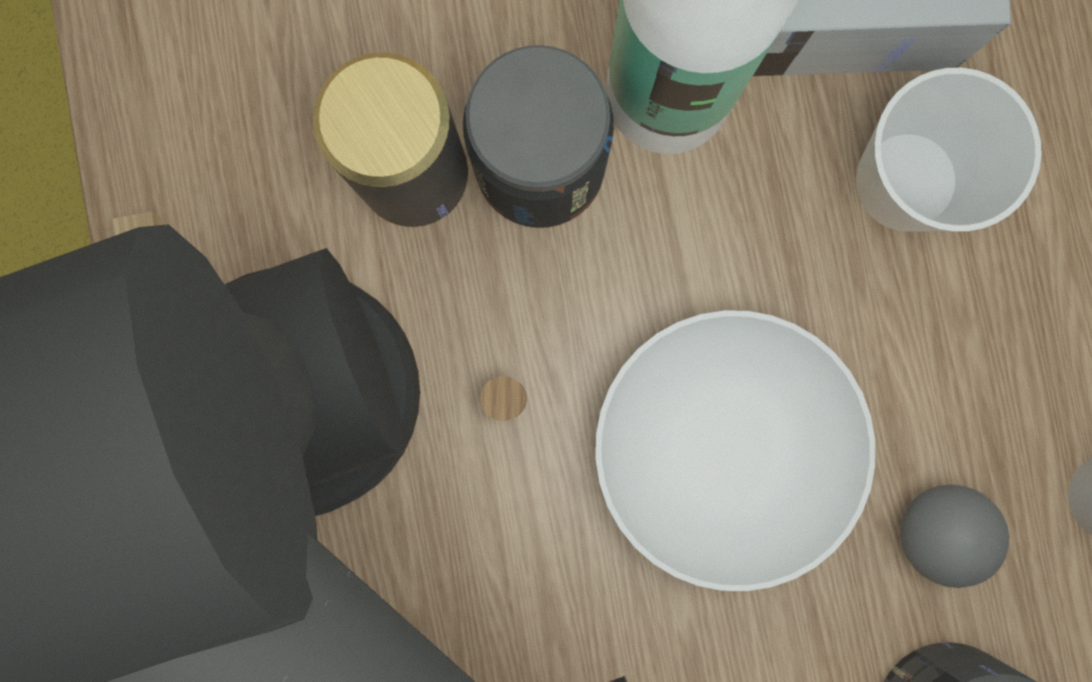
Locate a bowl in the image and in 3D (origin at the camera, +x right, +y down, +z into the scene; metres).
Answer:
[735,450], at (0.111, 0.064, 0.594)

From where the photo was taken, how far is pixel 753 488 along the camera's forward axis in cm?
59.3

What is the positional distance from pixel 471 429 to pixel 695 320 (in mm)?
147

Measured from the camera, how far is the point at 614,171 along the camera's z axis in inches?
23.96

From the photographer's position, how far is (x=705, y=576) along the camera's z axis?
55.6 cm

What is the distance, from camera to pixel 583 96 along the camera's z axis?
1.645ft

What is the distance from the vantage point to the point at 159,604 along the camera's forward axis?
0.22 meters

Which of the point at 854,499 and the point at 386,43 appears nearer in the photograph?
the point at 854,499

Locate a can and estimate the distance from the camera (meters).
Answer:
[392, 138], 0.487 meters

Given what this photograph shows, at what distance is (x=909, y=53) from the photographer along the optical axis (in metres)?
0.58

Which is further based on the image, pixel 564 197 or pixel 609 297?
pixel 609 297

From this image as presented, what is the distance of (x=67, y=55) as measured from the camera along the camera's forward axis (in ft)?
2.02

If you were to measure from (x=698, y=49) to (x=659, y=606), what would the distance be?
0.32m

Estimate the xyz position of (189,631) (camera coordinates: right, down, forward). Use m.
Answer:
(-0.081, 0.066, 0.232)

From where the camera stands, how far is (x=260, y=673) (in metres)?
0.26

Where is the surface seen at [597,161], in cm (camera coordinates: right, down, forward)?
(2.6, -9.1, 51.7)

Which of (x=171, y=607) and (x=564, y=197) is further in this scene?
(x=564, y=197)

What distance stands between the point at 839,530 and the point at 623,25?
0.957 ft

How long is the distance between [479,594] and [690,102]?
303 mm
